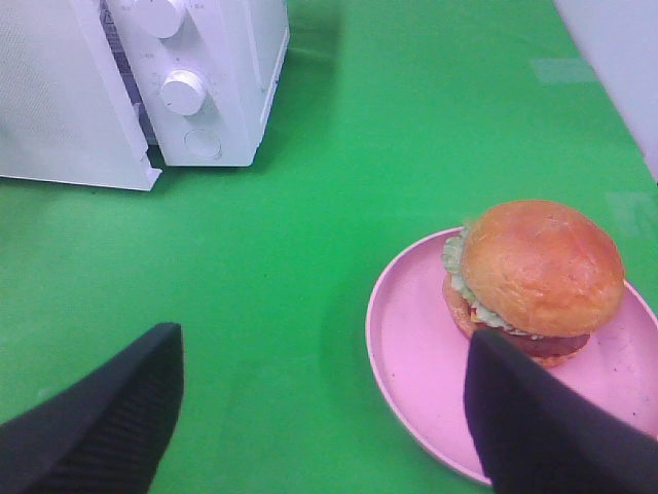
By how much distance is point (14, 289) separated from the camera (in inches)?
17.87

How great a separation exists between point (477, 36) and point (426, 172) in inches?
11.11

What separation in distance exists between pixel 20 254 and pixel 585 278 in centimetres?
47.2

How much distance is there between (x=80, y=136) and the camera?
49.8 cm

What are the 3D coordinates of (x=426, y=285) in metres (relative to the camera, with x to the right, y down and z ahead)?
(0.081, 0.048, 0.428)

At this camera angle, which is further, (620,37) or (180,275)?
(620,37)

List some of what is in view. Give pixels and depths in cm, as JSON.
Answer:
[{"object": "pink plate", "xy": [411, 341], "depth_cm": 39.5}, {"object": "burger", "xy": [535, 272], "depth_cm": 32.5}]

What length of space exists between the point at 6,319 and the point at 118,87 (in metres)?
0.219

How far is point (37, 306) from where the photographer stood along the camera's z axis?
1.447 feet

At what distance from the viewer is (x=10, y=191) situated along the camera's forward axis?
0.541 metres

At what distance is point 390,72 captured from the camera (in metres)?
0.653

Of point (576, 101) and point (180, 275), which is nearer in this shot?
point (180, 275)

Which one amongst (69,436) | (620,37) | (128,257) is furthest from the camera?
(620,37)

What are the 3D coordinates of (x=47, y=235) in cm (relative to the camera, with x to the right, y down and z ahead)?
(-26.9, 0.6, 49.6)

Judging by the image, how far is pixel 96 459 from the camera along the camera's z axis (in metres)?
0.075

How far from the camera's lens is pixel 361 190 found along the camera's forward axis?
51.5 centimetres

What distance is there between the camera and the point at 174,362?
11.0 cm

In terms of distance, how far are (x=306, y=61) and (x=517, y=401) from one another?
25.31 inches
